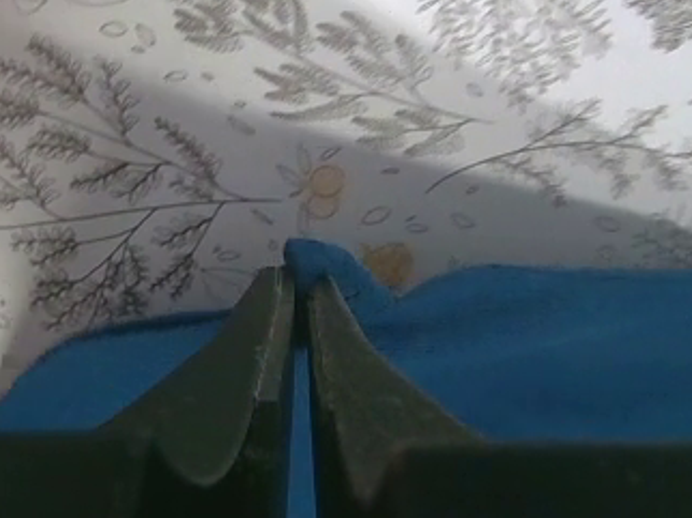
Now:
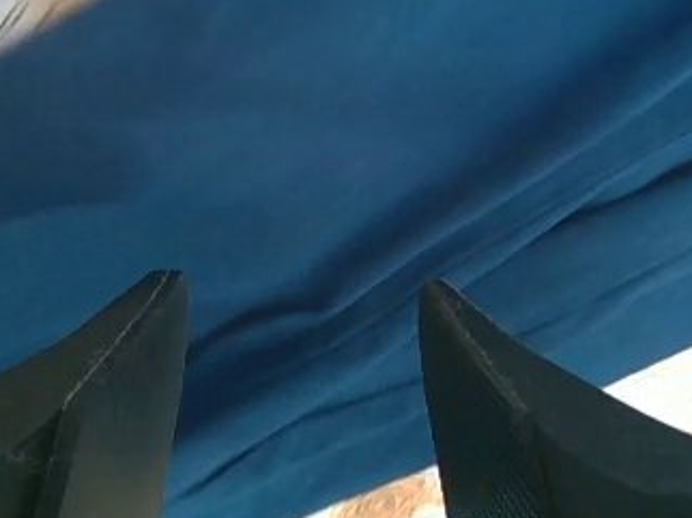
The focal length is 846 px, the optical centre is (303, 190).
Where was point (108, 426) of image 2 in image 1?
on the gripper
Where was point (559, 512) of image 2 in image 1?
on the gripper
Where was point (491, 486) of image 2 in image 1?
on the gripper
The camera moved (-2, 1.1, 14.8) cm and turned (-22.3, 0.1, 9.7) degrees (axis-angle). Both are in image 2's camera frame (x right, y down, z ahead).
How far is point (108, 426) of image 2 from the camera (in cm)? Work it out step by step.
Match in image 1: it moves with the camera, so can't triangulate
Depth: about 9.3 cm
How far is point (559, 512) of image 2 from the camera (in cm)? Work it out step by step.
Match in image 1: it moves with the camera, so can't triangulate
Depth: about 6.3 cm
